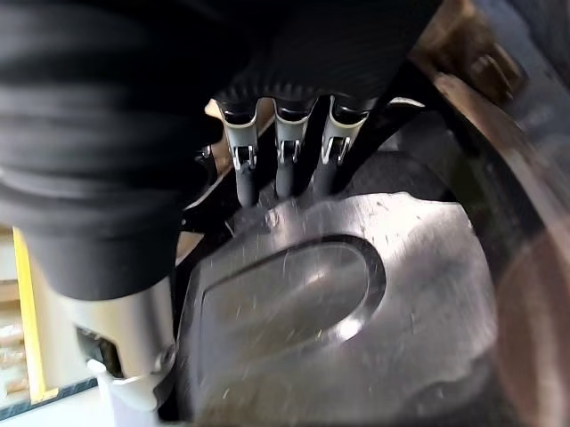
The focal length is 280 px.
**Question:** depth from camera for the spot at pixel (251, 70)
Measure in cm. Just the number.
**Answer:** 6.0

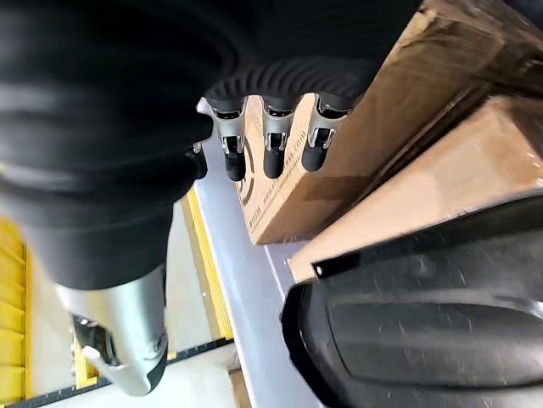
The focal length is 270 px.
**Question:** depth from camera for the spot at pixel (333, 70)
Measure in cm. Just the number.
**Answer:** 7.4

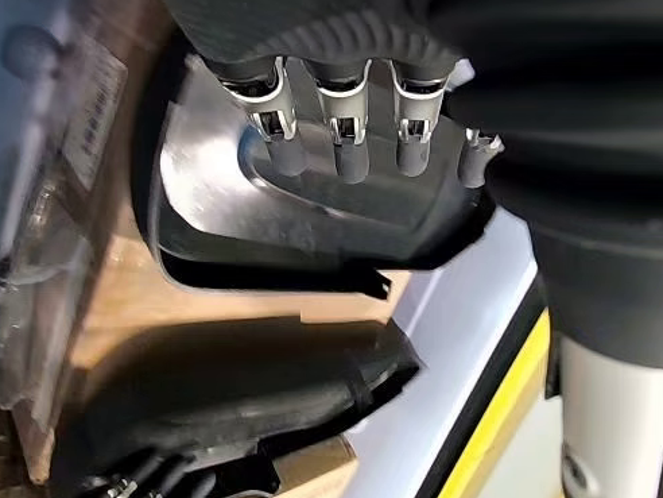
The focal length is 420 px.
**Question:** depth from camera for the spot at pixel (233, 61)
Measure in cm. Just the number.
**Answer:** 9.9

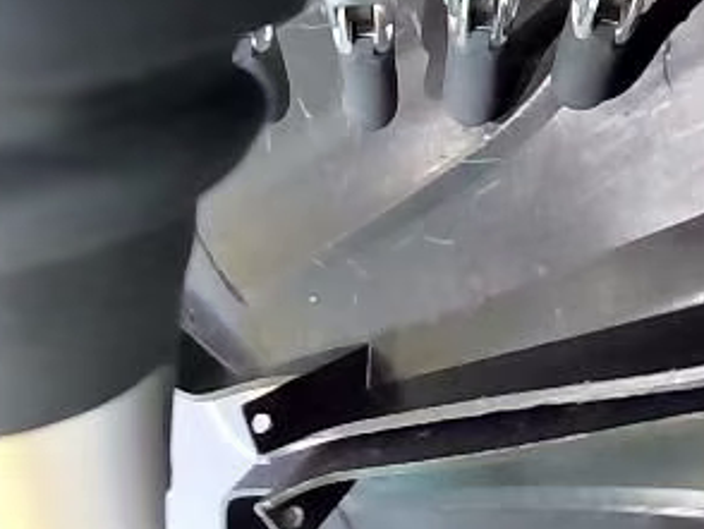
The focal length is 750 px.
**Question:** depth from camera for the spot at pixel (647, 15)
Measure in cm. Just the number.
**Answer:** 13.0

